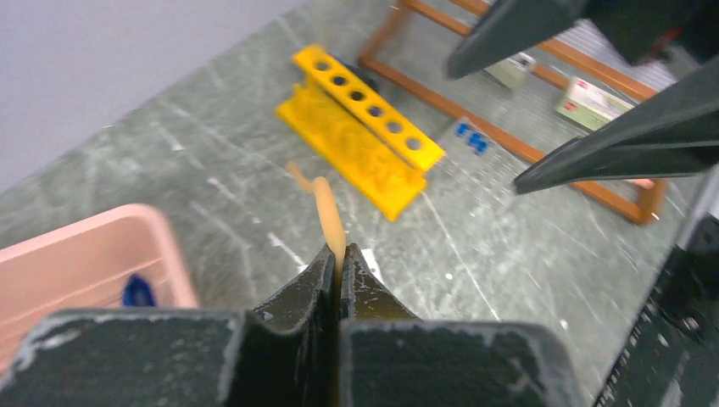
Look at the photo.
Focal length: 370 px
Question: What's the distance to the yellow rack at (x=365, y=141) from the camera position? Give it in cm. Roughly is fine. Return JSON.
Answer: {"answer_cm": 52}

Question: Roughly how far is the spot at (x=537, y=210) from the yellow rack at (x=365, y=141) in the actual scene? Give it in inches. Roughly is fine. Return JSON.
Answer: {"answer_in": 11}

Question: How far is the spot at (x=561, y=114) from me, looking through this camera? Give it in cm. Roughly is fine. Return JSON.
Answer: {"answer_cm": 59}

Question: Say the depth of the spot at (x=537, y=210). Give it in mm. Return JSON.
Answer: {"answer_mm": 529}

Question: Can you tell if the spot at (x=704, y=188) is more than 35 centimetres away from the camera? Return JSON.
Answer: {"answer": true}

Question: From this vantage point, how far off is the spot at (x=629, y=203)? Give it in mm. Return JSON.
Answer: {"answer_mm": 531}

